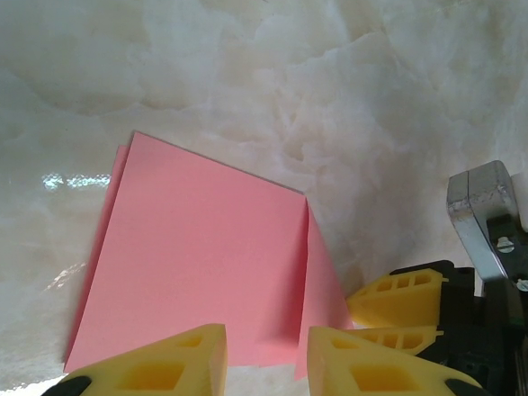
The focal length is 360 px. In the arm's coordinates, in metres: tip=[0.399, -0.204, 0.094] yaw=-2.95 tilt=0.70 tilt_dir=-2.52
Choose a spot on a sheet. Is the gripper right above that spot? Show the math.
Sheet: pixel (199, 255)
Where the gripper would land: (158, 265)
Gap right in the picture ≈ 0.019 m
Gap up in the picture ≈ 0.001 m
Picture right, in the arm's axes = (cos(yaw), sin(yaw)) = (cos(-2.95), sin(-2.95)) = (-0.982, -0.190)
Picture up, in the arm's axes = (-sin(yaw), cos(yaw)) = (0.190, -0.982)
Move = gap right × picture right + gap up × picture up = 0.019 × (-0.982, -0.190) + 0.001 × (0.190, -0.982) = (-0.018, -0.005) m
Target = tip + move = (0.399, -0.204) + (-0.018, -0.005) = (0.381, -0.209) m
Length of the move = √((-0.018)² + (-0.005)²) = 0.019 m
Lined up (within 0.02 m)? 0.019 < 0.02, so yes
